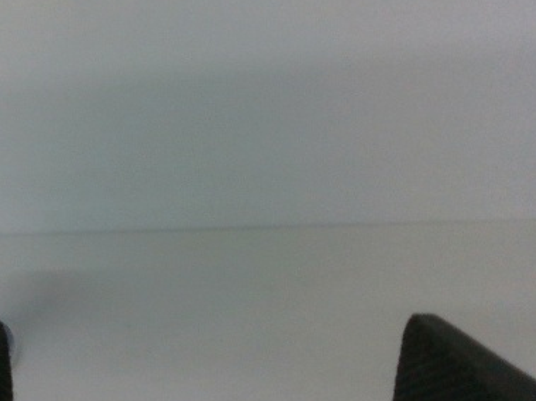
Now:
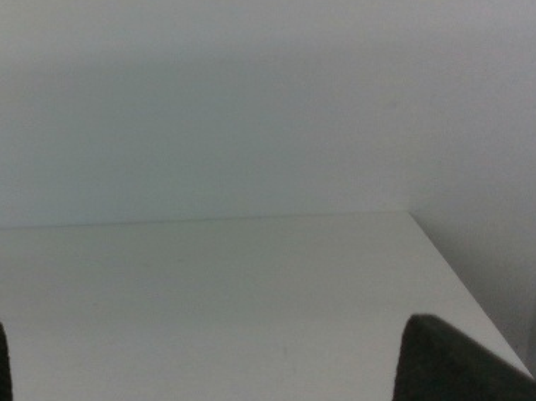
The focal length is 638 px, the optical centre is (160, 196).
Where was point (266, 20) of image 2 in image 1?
[405, 29]
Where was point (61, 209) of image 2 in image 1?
[178, 216]
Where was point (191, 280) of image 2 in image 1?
[318, 312]
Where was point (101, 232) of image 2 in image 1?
[218, 240]
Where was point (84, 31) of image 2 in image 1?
[201, 48]
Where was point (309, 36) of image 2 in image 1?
[454, 44]
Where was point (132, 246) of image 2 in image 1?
[252, 262]
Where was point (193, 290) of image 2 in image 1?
[321, 327]
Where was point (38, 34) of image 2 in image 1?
[153, 53]
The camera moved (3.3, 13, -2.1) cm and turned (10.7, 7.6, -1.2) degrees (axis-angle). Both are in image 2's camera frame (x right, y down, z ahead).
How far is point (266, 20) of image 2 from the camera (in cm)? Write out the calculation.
Match in image 1: (405, 29)
Lens distortion: small
Corrected for the turn = (405, 29) rotated by (-10.7, -7.6, 1.2) degrees = (308, 160)
Disparity in y = 160 - 20 = 140 px
Pixels from centre = 160 - 196 = -36 px
Depth = (focal length * move down - pixels from centre * move ahead) / disparity = (638 * 13 - (-36) * (-2.1)) / 140 = (8294 - 75.6) / 140 = 8218.4 / 140 = 58.7 cm
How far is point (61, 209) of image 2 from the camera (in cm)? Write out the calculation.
Match in image 1: (178, 216)
Lens distortion: small
Corrected for the turn = (178, 216) rotated by (-10.7, -7.6, 1.2) degrees = (91, 337)
Disparity in y = 337 - 209 = 128 px
Pixels from centre = 337 - 196 = 141 px
Depth = (focal length * move down - pixels from centre * move ahead) / disparity = (638 * 13 - 141 * (-2.1)) / 128 = (8294 - (-296.1)) / 128 = 8590.1 / 128 = 67.1 cm
